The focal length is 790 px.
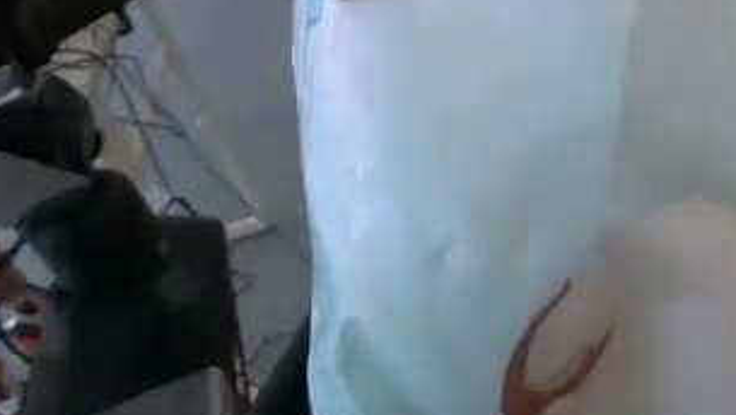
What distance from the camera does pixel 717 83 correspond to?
0.209 ft

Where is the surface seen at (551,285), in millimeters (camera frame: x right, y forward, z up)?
(16, 68, -7)

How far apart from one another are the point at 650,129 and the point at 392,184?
2.3 centimetres

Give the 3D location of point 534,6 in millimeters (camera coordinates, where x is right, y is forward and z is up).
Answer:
(14, 66, 17)

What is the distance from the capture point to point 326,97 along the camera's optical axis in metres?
0.077

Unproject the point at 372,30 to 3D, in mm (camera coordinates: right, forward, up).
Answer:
(1, 73, 16)

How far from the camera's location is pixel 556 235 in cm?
6.7

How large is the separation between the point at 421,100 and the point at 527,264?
0.017 meters

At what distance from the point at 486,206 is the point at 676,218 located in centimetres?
1.6

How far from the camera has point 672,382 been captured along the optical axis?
2.60 inches

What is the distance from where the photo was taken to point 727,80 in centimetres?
6.4

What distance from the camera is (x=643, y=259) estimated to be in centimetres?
6.5

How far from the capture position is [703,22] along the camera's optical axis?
0.207 ft

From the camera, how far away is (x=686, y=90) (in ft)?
0.208

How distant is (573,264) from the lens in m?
0.067

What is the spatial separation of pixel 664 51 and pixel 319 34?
0.032 metres

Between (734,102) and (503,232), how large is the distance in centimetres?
2.3
